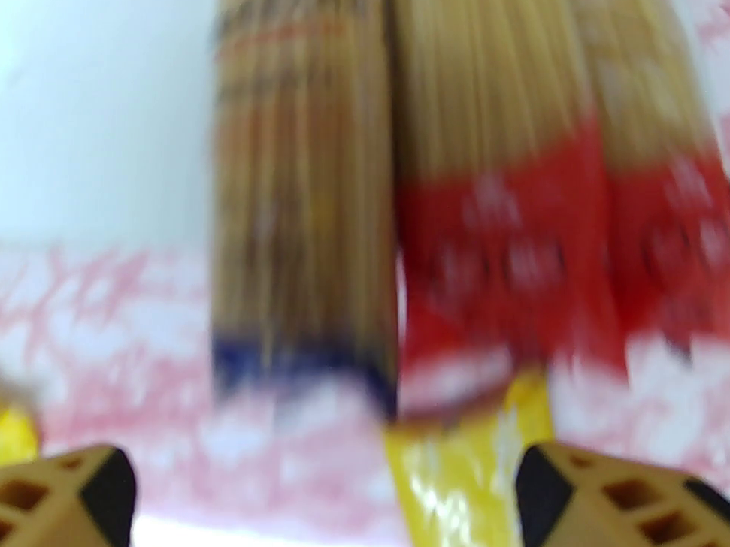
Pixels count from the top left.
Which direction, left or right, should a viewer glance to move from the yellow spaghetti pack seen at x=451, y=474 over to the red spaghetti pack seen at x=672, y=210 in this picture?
Right
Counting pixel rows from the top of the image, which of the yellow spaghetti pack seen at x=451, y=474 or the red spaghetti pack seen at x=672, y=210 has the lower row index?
The red spaghetti pack
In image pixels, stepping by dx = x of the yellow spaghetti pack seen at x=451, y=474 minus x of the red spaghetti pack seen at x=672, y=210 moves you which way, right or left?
Left
